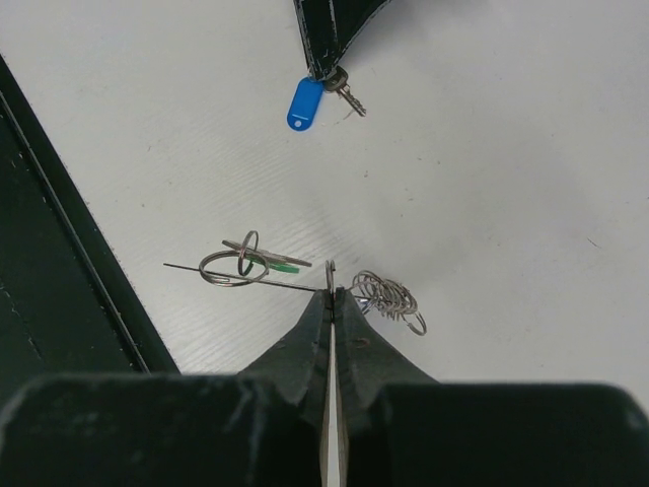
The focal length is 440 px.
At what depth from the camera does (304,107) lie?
0.376m

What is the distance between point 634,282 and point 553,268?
6.9cm

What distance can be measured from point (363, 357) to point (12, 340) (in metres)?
0.387

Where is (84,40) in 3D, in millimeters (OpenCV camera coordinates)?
(-211, -179, 390)

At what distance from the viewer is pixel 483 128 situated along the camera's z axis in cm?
37.1

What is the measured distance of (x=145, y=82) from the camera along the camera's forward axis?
1.259 ft

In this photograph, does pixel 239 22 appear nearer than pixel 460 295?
No

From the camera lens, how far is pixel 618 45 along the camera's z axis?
1.232 feet

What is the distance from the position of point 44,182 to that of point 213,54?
183 millimetres

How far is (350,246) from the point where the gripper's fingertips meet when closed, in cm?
21.6

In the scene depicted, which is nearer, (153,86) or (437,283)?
(437,283)

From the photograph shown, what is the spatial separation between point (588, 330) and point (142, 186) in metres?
0.391

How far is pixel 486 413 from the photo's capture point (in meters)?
0.031

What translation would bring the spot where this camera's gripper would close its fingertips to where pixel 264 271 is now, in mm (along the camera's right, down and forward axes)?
(-53, 4, 214)

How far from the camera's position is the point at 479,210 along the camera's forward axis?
364mm

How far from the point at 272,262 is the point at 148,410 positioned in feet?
1.089

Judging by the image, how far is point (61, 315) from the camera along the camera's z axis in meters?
0.366

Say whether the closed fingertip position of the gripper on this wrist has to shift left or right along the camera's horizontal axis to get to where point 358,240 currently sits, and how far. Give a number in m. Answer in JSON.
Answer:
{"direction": "right", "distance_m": 0.025}

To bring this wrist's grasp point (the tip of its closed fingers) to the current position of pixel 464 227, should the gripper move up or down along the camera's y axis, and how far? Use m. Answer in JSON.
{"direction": "up", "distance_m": 0.032}

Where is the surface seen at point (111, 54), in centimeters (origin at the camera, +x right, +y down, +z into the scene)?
(-18.6, -16.6, 38.7)

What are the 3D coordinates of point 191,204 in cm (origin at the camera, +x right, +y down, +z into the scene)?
(-11.2, -3.3, 37.1)

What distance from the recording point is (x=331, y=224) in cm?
36.6

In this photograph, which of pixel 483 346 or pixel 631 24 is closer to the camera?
pixel 483 346

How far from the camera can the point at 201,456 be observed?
0.030 metres

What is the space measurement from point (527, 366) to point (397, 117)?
23.4 cm
